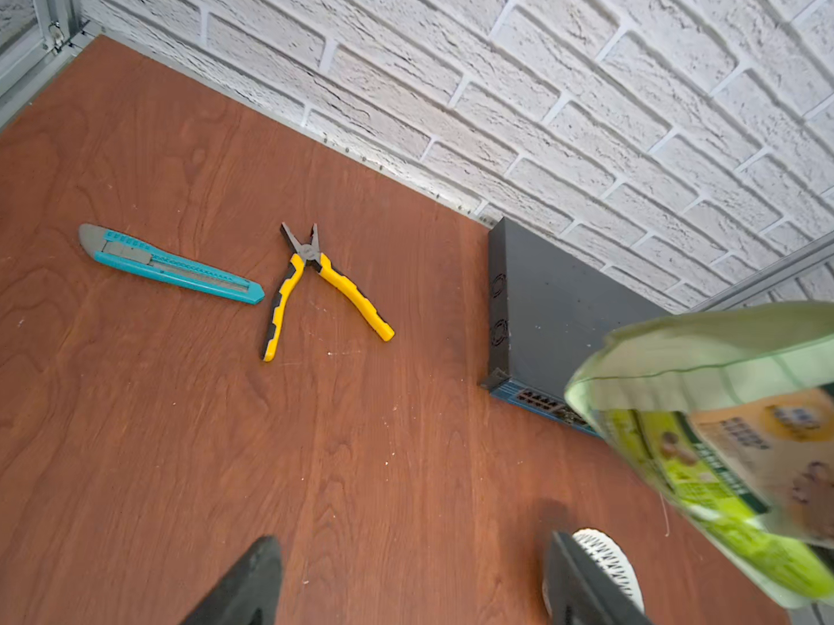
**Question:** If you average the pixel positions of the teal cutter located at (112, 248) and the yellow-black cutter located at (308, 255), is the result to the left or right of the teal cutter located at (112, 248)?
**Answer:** Right

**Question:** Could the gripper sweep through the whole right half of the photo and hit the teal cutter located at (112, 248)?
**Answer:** No

